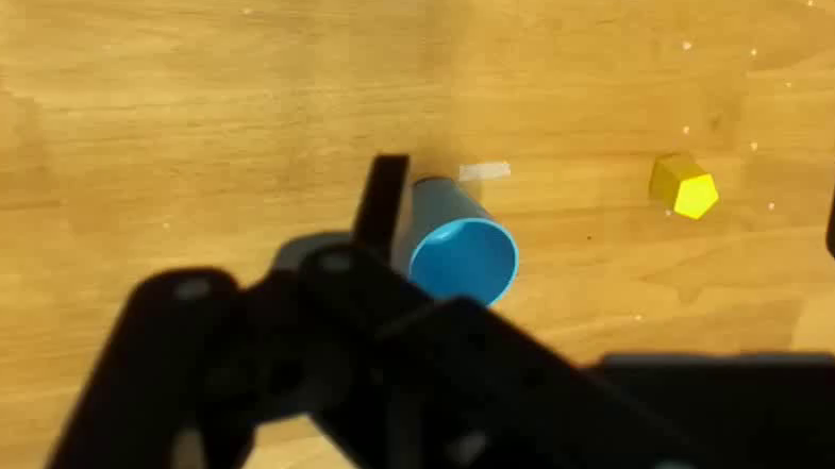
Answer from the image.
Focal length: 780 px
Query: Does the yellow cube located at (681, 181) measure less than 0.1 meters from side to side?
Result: yes
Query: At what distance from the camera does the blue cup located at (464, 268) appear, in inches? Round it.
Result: 23 inches or so.
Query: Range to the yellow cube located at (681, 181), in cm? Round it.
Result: That's 63 centimeters.
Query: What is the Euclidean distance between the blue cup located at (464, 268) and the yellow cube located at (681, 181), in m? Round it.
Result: 0.19 meters or so.
